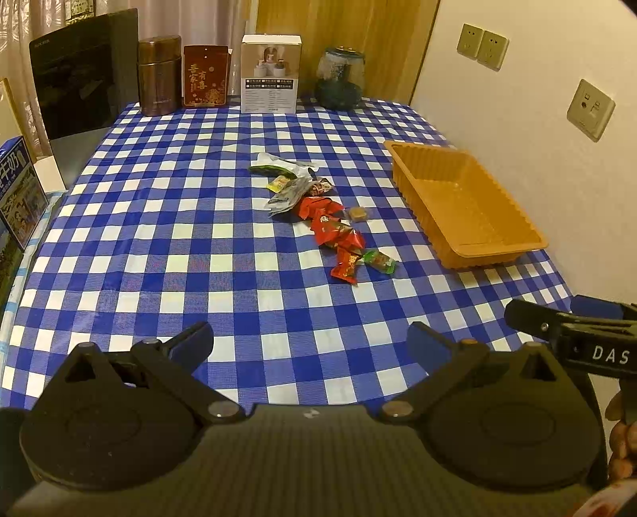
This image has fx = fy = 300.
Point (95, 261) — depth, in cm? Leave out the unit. 31.4
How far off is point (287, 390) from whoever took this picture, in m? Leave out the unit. 0.257
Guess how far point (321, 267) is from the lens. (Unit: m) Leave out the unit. 0.365
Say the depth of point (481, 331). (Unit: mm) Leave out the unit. 323
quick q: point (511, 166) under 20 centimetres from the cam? No.
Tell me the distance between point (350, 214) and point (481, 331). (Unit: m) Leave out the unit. 0.248
